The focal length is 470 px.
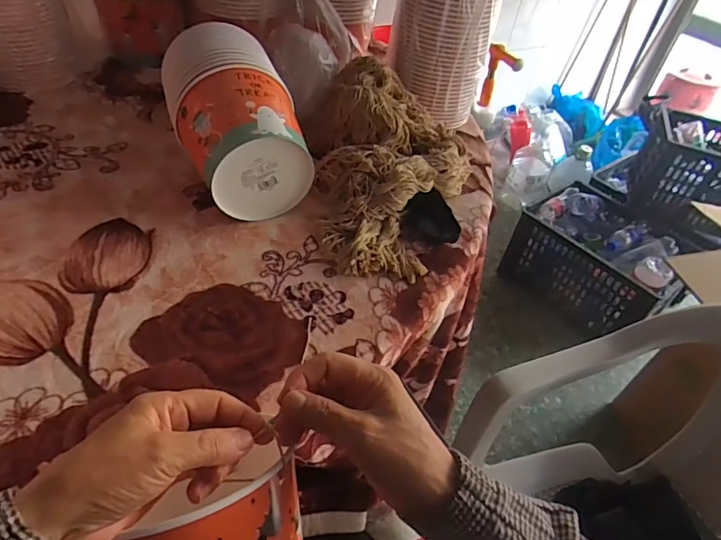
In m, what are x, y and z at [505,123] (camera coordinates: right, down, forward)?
(0.643, -0.653, 2.100)

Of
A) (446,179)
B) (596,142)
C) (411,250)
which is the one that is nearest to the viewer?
(411,250)

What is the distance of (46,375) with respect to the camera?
44.1cm

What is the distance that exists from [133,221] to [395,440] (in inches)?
18.90

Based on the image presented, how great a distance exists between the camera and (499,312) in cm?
155.7

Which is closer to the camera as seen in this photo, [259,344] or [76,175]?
[259,344]

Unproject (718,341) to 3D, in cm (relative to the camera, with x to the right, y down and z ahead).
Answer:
(52.6, 10.5, 69.5)

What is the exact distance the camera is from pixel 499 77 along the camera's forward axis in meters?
2.48

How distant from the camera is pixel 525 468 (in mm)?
809

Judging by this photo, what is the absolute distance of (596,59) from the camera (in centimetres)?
232.1

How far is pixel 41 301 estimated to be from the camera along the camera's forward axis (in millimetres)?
501

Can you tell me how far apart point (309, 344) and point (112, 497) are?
0.27m

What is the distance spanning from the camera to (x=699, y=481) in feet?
2.47

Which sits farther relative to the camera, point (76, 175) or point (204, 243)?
point (76, 175)

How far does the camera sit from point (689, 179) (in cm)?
139.4

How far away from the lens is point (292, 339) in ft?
1.64

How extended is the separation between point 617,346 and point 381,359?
43.3cm

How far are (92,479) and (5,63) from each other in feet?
2.72

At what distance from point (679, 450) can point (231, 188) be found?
31.97 inches

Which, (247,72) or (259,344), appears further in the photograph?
(247,72)

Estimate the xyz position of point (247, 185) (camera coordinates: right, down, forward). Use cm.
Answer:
(-14.2, -10.6, 59.4)

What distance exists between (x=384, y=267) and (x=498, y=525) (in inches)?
13.34

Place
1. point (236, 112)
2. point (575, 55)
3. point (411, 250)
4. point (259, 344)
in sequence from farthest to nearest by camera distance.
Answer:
point (575, 55), point (411, 250), point (236, 112), point (259, 344)
